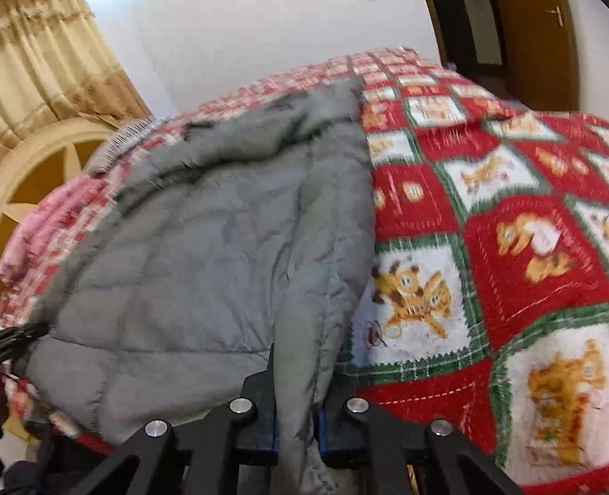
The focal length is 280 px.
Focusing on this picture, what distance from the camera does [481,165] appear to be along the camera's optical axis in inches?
8.70

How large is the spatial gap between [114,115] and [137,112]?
21.6cm

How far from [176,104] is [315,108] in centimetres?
267.8

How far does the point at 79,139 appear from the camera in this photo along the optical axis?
4.187ft

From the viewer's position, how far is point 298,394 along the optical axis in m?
0.082

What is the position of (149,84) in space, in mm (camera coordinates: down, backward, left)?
(-1583, -1952, 1402)

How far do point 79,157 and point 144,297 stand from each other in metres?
1.817

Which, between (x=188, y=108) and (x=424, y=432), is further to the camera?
(x=188, y=108)

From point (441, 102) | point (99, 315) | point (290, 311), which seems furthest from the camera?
point (441, 102)

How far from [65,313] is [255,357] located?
29.5 centimetres

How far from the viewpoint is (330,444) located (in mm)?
63

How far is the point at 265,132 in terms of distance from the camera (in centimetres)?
32.0

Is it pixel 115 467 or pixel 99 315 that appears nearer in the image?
pixel 115 467

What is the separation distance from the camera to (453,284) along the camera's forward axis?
0.501 feet

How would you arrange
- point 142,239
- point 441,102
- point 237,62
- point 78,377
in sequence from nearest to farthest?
point 78,377 < point 142,239 < point 441,102 < point 237,62

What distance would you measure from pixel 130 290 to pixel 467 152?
0.375 m

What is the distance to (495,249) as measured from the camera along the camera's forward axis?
147mm

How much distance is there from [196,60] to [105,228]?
2.441 m

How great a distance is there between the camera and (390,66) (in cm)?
65.9

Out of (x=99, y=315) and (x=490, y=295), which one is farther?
(x=99, y=315)

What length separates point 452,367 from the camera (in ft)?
0.388

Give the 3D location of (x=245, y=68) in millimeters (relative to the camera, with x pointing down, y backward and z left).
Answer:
(-1609, -2049, 496)

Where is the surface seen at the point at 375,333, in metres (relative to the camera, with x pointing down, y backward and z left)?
(0.049, -0.150, -0.041)
